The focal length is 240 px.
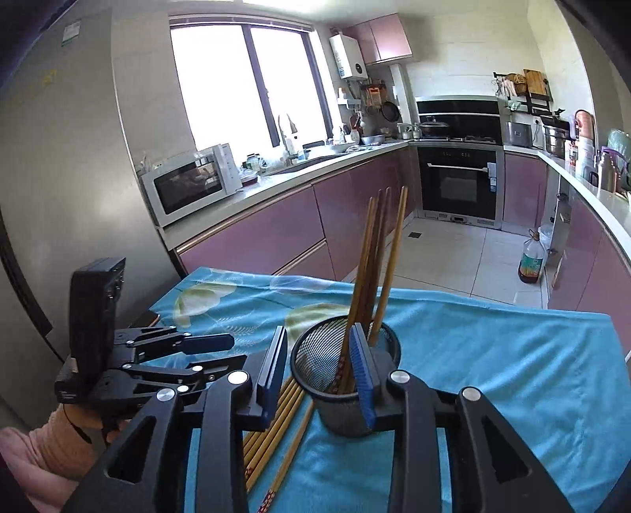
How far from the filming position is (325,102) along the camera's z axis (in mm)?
1969

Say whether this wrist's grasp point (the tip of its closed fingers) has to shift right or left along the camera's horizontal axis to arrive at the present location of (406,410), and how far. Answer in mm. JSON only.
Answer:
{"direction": "right", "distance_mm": 26}

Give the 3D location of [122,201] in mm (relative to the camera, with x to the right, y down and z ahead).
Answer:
(-535, -198, 484)

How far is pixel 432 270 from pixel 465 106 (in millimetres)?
1752

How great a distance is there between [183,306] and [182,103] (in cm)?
130.2

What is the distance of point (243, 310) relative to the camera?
0.418 metres

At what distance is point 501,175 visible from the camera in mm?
1473

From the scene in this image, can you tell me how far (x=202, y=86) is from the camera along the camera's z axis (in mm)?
1112

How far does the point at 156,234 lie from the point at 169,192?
1.121 ft

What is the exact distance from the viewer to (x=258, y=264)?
1011 millimetres

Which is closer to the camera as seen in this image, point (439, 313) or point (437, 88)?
point (439, 313)

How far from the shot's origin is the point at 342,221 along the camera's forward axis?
140.3 cm

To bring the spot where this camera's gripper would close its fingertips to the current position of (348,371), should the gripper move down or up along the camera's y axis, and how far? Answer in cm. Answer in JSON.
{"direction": "down", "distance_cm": 5.3}

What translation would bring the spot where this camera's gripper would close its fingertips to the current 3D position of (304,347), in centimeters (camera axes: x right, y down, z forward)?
(-1.2, 3.0, 8.1)

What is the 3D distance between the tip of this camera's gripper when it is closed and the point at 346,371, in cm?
9.7

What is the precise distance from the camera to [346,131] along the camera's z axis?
202.7 centimetres

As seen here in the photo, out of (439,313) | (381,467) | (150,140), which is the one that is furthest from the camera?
(150,140)

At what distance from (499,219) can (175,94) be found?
8.734 ft

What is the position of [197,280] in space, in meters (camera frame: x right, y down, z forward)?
(-0.302, 0.019, 0.565)

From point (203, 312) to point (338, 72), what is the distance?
99.65 inches

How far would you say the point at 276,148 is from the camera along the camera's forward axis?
1.523 metres

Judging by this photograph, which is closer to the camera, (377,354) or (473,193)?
(377,354)

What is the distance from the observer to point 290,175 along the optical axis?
45.57 inches

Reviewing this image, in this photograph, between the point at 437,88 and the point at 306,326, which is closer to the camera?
the point at 306,326

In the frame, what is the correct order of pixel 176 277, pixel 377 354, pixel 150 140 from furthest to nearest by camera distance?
1. pixel 150 140
2. pixel 176 277
3. pixel 377 354

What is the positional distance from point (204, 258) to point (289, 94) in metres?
1.756

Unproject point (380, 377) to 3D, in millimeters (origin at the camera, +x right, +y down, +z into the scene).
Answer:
(24, 39, 81)
